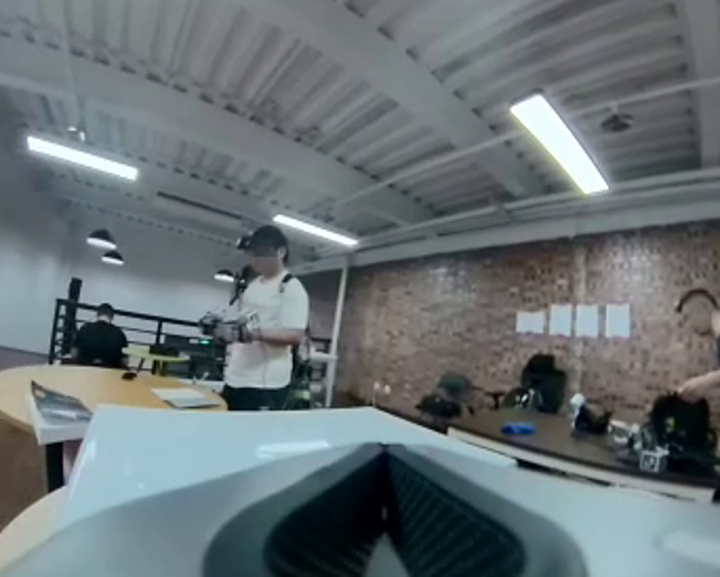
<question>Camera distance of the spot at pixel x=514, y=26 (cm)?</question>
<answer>Roughly 133.5 cm from the viewpoint.</answer>
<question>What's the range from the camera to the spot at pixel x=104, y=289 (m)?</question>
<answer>Depth: 3.933 m.</answer>
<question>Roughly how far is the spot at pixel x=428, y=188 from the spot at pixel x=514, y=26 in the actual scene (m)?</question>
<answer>Somewhere around 2.148 m.</answer>
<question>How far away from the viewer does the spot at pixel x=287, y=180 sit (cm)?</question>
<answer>Looks like 366.7 cm.</answer>
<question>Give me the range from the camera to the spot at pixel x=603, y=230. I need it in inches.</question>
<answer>It's 94.7 in away.</answer>
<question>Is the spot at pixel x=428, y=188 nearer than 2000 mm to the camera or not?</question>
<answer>no</answer>
